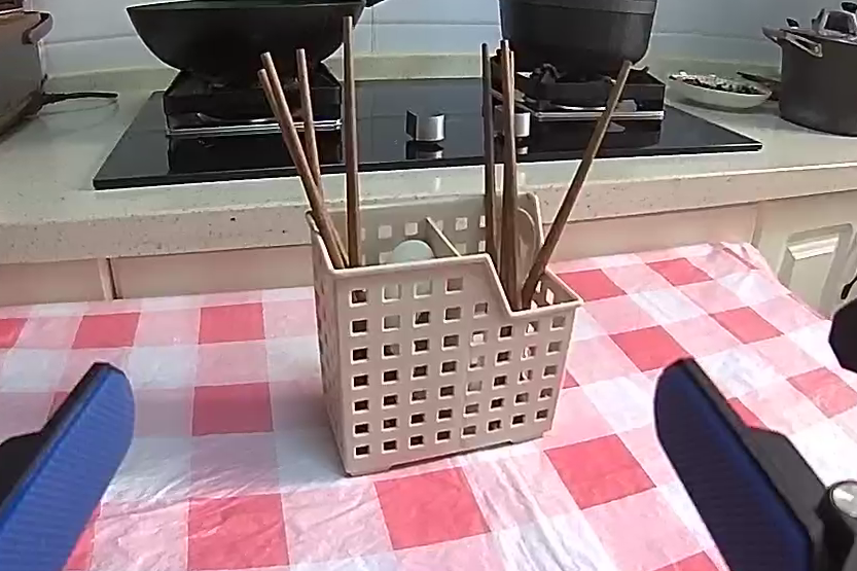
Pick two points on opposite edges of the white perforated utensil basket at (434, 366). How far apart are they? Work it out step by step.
Actual size ~ 16.2 cm
Edges: (433, 200), (464, 451)
Size in the image = sqrt((464 - 433)**2 + (451 - 200)**2) = 253 px
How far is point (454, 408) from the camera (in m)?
0.364
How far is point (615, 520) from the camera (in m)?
0.325
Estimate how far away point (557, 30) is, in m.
0.807
